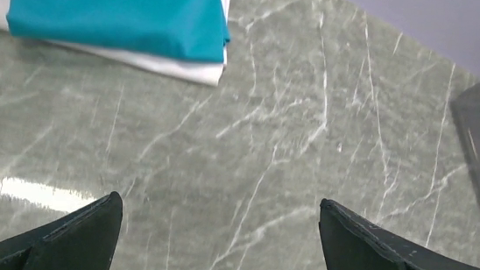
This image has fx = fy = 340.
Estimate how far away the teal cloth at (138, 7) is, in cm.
37.4
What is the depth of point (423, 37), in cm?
66.0
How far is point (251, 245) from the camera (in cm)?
41.6
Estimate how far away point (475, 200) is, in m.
0.617
